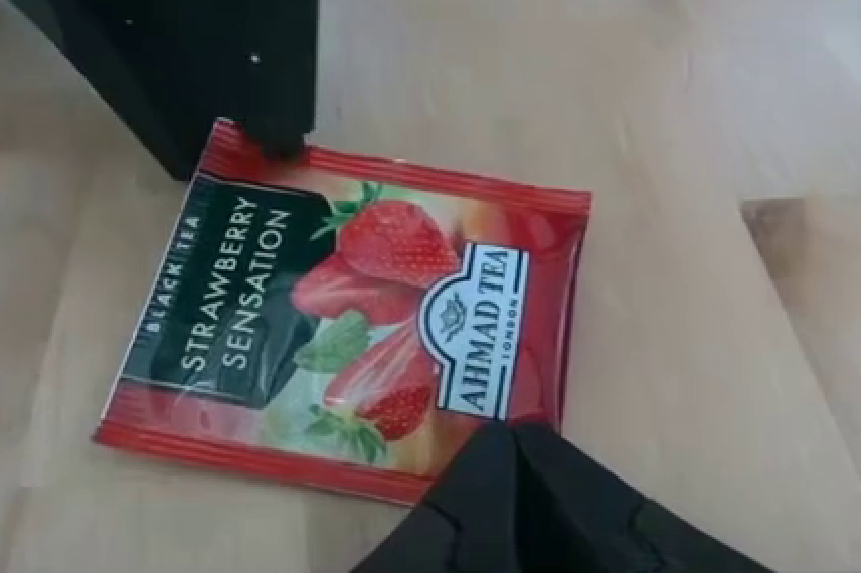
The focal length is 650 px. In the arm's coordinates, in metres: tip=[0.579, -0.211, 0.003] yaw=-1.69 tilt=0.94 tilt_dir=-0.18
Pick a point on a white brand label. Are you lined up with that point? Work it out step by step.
White brand label: pixel (481, 334)
Going straight down, the gripper lands at: (504, 437)
Error right in the image ~ -0.004 m
Error up in the image ~ 0.016 m
Image right, in the arm's axes = (cos(yaw), sin(yaw)) = (cos(-1.69), sin(-1.69)) = (-0.119, -0.993)
Image up, in the arm's axes = (-sin(yaw), cos(yaw)) = (0.993, -0.119)
Move = error right * image right + error up * image up = -0.004 * (-0.119, -0.993) + 0.016 * (0.993, -0.119) = (0.016, 0.002) m
Target = tip + move = (0.579, -0.211) + (0.016, 0.002) = (0.595, -0.209) m
Length of the move = sqrt(0.016**2 + 0.002**2) = 0.016 m
Lined up (within 0.02 m)? 0.016 < 0.02, so yes
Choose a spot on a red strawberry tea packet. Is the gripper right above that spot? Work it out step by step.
Red strawberry tea packet: pixel (349, 318)
Going straight down, the gripper lands at: (504, 437)
Error right in the image ~ -0.027 m
Error up in the image ~ 0.018 m
Image right, in the arm's axes = (cos(yaw), sin(yaw)) = (cos(-1.69), sin(-1.69)) = (-0.119, -0.993)
Image up, in the arm's axes = (-sin(yaw), cos(yaw)) = (0.993, -0.119)
Move = error right * image right + error up * image up = -0.027 * (-0.119, -0.993) + 0.018 * (0.993, -0.119) = (0.021, 0.025) m
Target = tip + move = (0.579, -0.211) + (0.021, 0.025) = (0.600, -0.186) m
Length of the move = sqrt(0.021**2 + 0.025**2) = 0.033 m
Lined up (within 0.02 m)? 0.033 >= 0.02, so no
